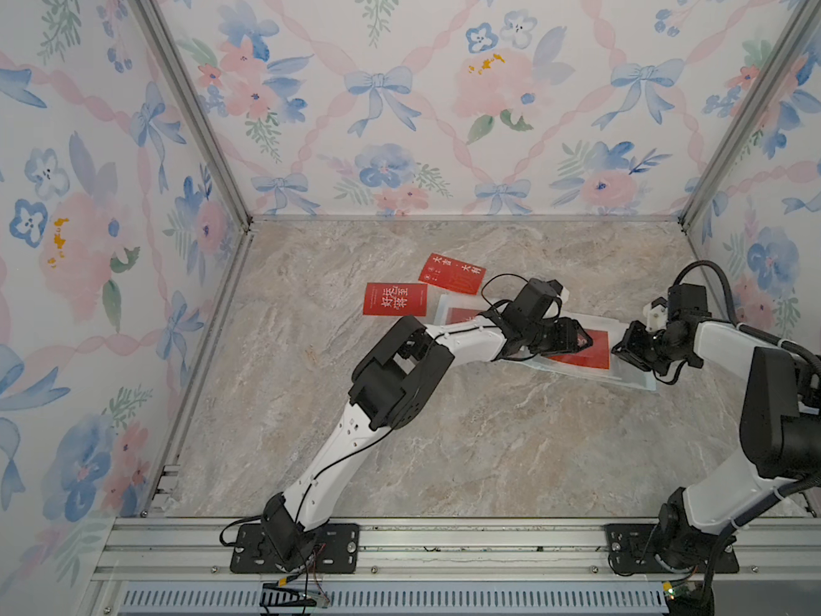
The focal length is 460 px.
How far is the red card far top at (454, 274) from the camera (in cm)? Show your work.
Real size: about 14.8 cm
Endpoints: (424, 266), (483, 282)
Apparent size = sqrt((483 - 424)^2 + (282 - 266)^2) = 61 px
Depth = focal length * real size / apparent size = 460 * 14.8 / 61 = 111.6 cm
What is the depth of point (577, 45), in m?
0.924
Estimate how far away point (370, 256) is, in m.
1.156
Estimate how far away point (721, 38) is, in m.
0.906
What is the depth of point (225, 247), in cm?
119.5
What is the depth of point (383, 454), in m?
0.854
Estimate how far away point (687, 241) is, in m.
1.244
